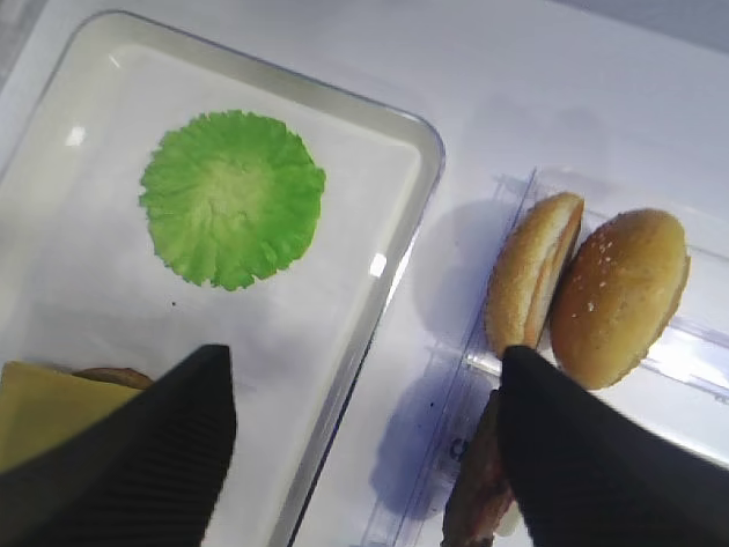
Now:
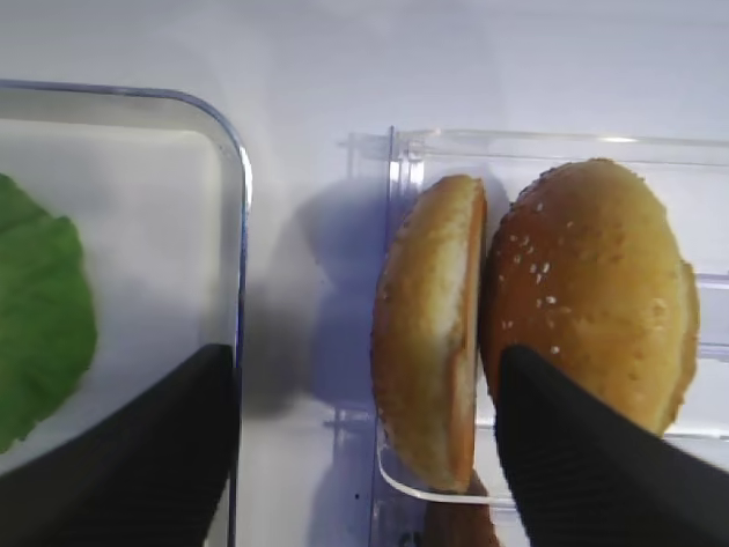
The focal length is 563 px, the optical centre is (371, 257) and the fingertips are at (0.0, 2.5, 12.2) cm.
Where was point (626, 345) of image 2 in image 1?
[643, 282]
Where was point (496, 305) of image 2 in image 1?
[573, 271]
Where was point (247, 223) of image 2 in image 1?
[430, 198]
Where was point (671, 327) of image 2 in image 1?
[670, 278]
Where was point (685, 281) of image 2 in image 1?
[684, 262]
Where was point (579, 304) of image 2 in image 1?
[623, 261]
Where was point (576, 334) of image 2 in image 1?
[617, 275]
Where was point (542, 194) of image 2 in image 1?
[617, 217]
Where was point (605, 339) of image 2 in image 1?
[632, 278]
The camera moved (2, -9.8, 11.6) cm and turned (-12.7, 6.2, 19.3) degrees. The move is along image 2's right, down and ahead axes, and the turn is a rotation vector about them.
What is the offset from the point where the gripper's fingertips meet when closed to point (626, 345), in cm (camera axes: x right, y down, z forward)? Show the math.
In image 1: (643, 282)
Lens distortion: small
Corrected for the turn = (643, 282) rotated by (12.7, -6.2, -19.3) degrees = (552, 79)
Disparity in y = 79 - 345 = -266 px
Pixels from centre = 79 - 257 = -178 px
Depth = (focal length * move down - pixels from centre * move ahead) / disparity = (563 * (-9.8) - (-178) * 11.6) / (-266) = (-5517.4 - (-2064.8)) / (-266) = -3452.6 / (-266) = 13.0 cm
Right of the camera = (x - centre x) * depth / focal length = (626 - 371) * 13.0 / 563 = 5.9 cm
Down from the camera = (y - centre y) * depth / focal length = (345 - 257) * 13.0 / 563 = 2.0 cm
From the fingertips = (right, down, depth) - fingertips = (5.9, 2.0, 13.0) - (0.0, 2.5, 12.2) = (5.9, -0.5, 0.8) cm
Would the fingertips close on that exact spot? no
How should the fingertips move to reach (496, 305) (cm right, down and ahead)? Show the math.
In image 1: (573, 271)
Lens distortion: small
Corrected for the turn = (573, 271) rotated by (12.7, -6.2, -19.3) degrees = (485, 90)
Disparity in y = 90 - 305 = -215 px
Pixels from centre = 90 - 257 = -167 px
Depth = (focal length * move down - pixels from centre * move ahead) / disparity = (563 * (-9.8) - (-167) * 11.6) / (-215) = (-5517.4 - (-1937.2)) / (-215) = -3580.2 / (-215) = 16.7 cm
Right of the camera = (x - centre x) * depth / focal length = (496 - 371) * 16.7 / 563 = 3.7 cm
Down from the camera = (y - centre y) * depth / focal length = (305 - 257) * 16.7 / 563 = 1.4 cm
From the fingertips = (right, down, depth) - fingertips = (3.7, 1.4, 16.7) - (0.0, 2.5, 12.2) = (3.7, -1.1, 4.5) cm
Would the fingertips close on that exact spot? no
